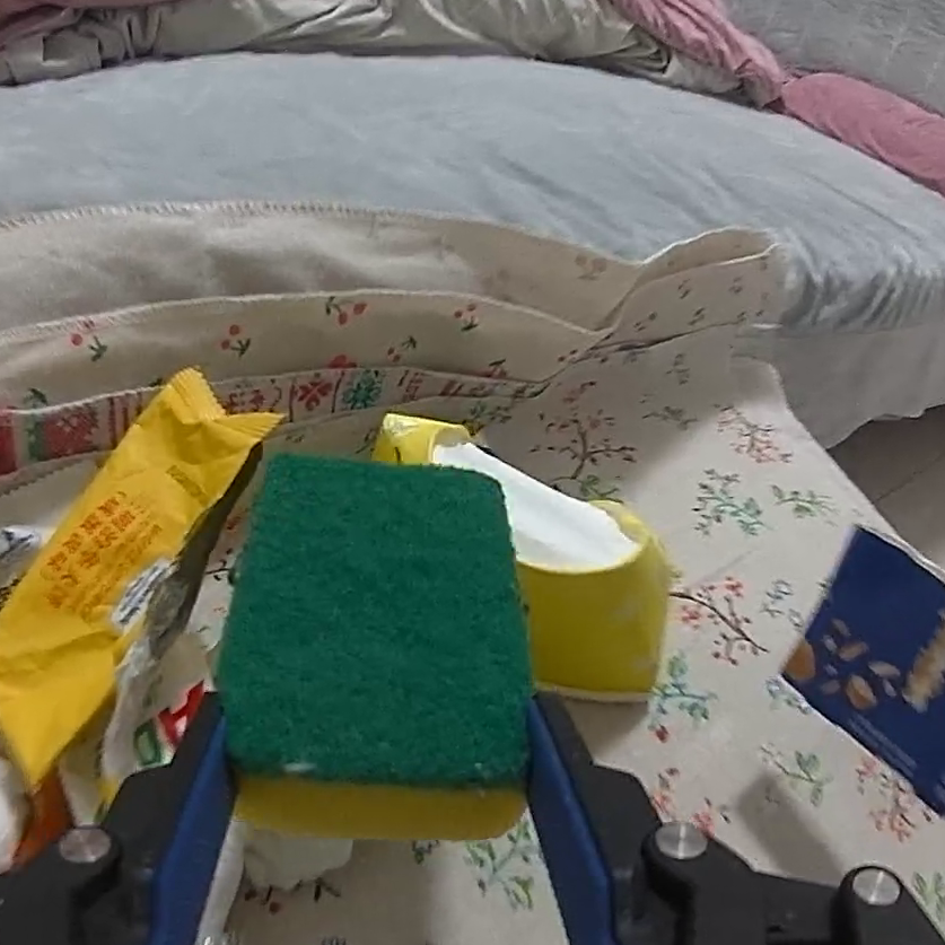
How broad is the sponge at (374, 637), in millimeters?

57

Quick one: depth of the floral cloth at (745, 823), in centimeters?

21.2

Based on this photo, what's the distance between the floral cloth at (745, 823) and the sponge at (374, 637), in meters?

0.179

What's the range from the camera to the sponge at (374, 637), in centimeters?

12.7

